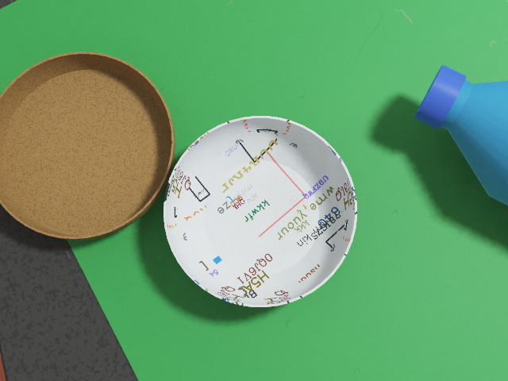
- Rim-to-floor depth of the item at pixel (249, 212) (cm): 2.6
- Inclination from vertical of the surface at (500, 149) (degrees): 40
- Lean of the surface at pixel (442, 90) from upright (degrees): 81
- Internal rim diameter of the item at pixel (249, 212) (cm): 9.4
